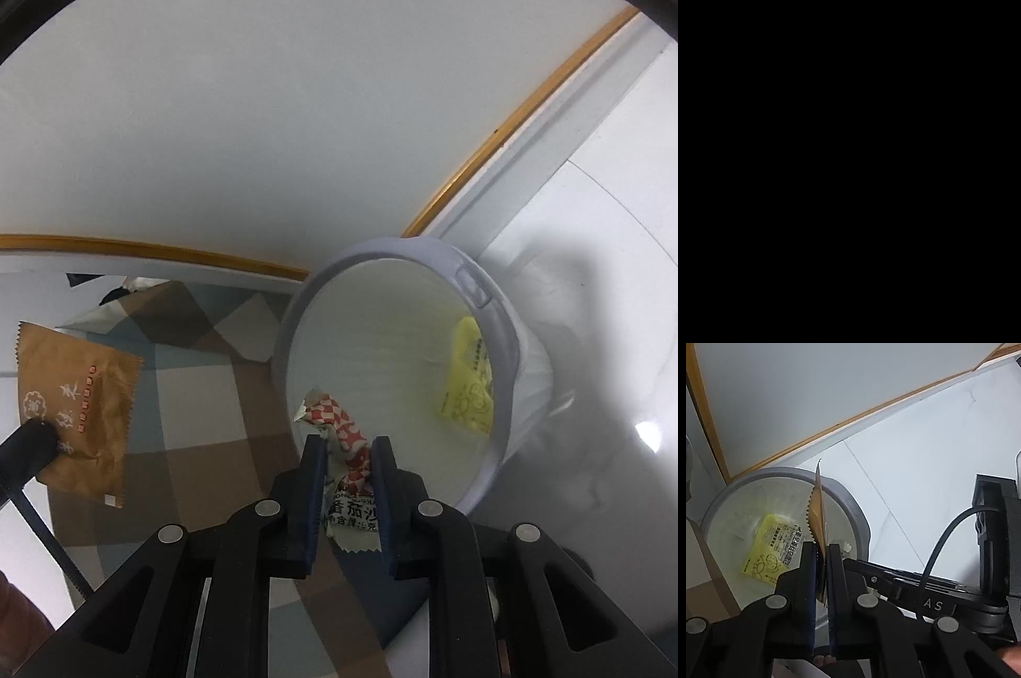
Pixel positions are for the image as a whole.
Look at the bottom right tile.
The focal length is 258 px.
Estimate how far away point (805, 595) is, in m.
0.082
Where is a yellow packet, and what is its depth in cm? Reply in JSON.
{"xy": [774, 551], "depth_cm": 44.6}
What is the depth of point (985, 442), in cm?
70.5
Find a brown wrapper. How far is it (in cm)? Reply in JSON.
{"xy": [817, 513], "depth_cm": 11.3}
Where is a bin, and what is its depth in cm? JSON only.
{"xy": [853, 504], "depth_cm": 32.7}
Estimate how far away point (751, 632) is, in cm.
6.2
